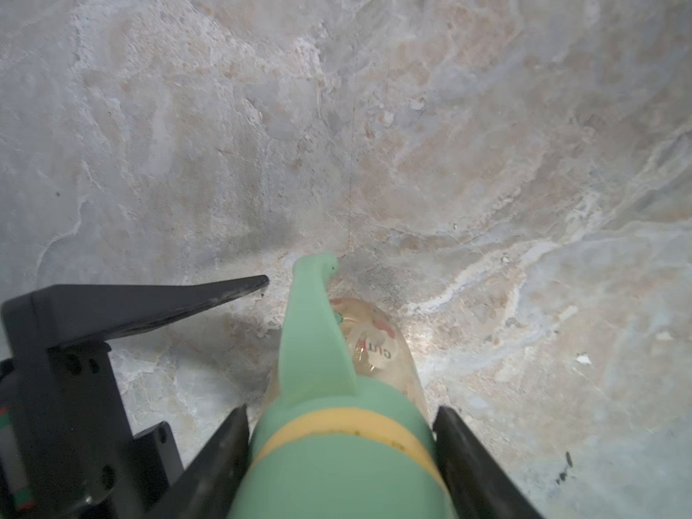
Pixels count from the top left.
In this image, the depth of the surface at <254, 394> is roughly 0.20 m.
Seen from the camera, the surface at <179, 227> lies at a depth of 0.18 m.
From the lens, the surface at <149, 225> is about 0.18 m away.
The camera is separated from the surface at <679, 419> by 0.17 m.
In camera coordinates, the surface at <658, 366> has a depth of 0.17 m.
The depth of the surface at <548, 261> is 0.16 m.
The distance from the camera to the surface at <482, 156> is 0.15 m.
